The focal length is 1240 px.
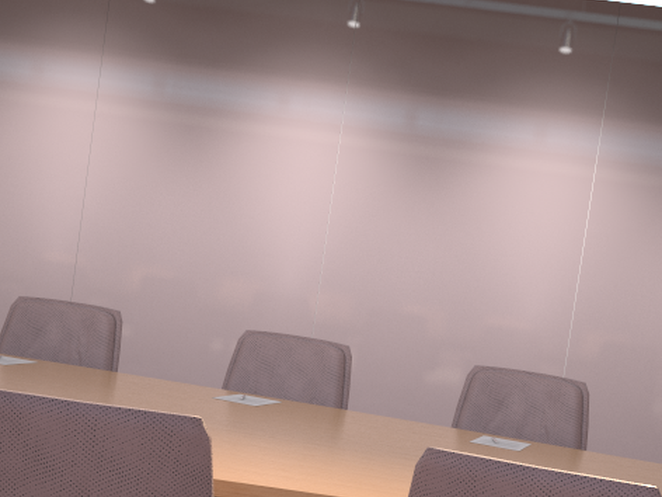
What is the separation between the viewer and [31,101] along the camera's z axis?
26.1 ft

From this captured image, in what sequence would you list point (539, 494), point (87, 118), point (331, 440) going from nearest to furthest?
point (539, 494), point (331, 440), point (87, 118)

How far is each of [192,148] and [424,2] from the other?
1674mm

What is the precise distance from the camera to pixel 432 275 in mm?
7594

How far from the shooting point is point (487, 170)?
7.57m

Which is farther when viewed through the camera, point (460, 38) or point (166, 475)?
point (460, 38)

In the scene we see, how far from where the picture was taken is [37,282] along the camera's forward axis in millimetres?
7929

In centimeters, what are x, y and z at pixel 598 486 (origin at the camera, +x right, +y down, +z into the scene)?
(49, 44, 226)

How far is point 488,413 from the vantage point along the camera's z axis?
4.82 m

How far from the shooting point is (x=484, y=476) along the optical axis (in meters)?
2.32

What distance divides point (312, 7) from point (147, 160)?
4.54ft

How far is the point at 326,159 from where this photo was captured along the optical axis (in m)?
7.70

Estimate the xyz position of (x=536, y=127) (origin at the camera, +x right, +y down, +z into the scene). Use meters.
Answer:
(1.24, -0.73, 7.54)

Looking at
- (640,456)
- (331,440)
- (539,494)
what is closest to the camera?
(539,494)

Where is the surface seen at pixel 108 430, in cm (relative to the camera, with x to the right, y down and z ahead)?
(-42, 34, 232)

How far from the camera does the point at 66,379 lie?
4.23m

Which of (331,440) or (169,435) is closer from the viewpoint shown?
(169,435)

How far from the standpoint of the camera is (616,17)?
295 inches

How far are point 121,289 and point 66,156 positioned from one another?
2.97 feet

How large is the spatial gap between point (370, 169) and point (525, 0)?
136cm

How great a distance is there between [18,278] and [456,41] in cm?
311

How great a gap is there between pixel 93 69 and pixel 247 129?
1.05m
